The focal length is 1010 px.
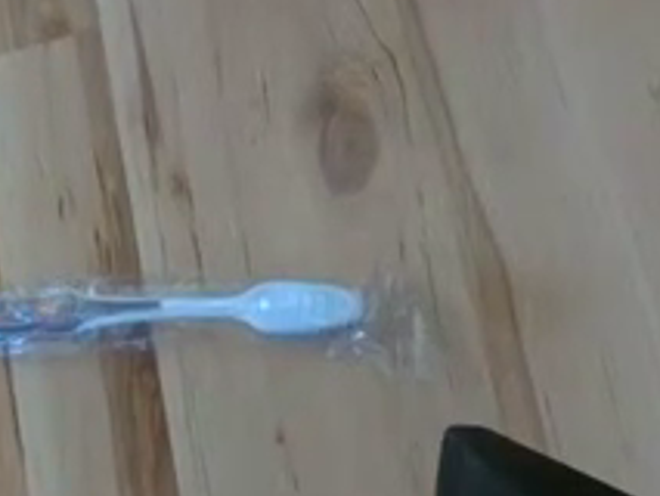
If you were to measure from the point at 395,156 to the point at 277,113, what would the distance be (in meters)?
0.037

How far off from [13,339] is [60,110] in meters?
0.075

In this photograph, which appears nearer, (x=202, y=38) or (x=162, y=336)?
(x=162, y=336)

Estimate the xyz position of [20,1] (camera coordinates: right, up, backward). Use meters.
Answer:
(-0.102, 0.081, -0.321)

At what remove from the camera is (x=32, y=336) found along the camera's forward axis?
0.938ft

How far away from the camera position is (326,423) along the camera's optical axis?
277 mm

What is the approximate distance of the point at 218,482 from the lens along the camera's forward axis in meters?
0.274

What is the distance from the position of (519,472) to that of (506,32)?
22.6cm

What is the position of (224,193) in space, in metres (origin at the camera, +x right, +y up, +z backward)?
(-0.032, 0.016, -0.297)

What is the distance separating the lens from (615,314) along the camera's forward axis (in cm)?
27.9

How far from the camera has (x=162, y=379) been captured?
0.928 ft

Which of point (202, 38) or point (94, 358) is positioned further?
point (202, 38)

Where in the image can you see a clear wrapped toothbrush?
(60,317)

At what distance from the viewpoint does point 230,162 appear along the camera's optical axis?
300mm

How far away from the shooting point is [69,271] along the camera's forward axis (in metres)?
0.294

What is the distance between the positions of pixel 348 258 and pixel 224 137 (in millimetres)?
53

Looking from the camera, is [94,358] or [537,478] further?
[94,358]

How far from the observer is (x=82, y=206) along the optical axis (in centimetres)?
30.0
